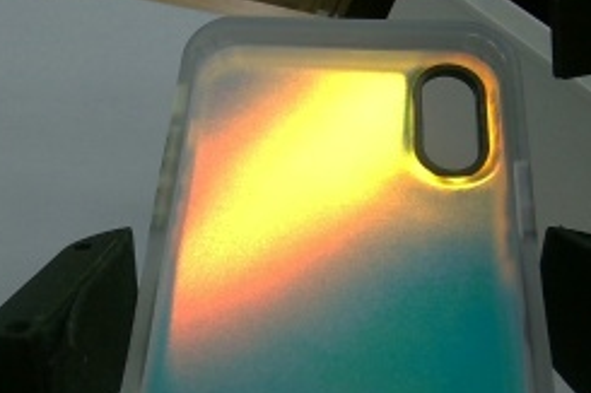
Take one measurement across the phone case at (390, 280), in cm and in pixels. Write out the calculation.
Physical span: about 6.4 cm
Edge pixels: (143, 280), (536, 280)
Span in pixels = 536 - 143 = 393 px
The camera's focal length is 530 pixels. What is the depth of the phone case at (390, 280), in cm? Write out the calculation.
Distance = focal length * physical span / span in pixels = 530 * 6.4 / 393 = 8.6 cm
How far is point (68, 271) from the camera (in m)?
0.081
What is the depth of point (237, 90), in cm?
9.8
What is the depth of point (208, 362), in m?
0.084
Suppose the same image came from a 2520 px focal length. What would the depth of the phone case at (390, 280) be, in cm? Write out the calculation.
Distance = focal length * physical span / span in pixels = 2520 * 6.4 / 393 = 41.0 cm
